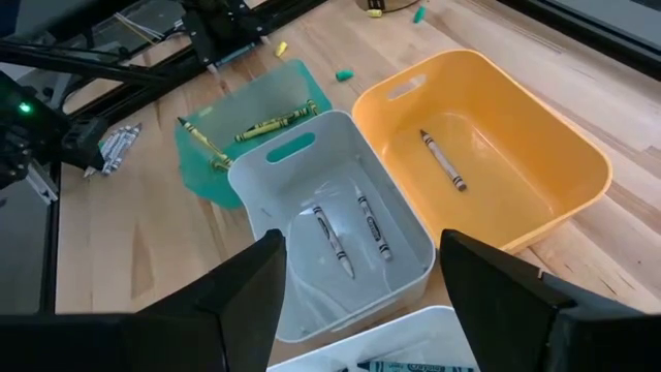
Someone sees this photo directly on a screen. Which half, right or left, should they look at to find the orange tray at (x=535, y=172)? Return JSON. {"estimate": "right"}
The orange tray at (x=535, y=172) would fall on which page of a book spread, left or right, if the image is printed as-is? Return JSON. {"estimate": "right"}
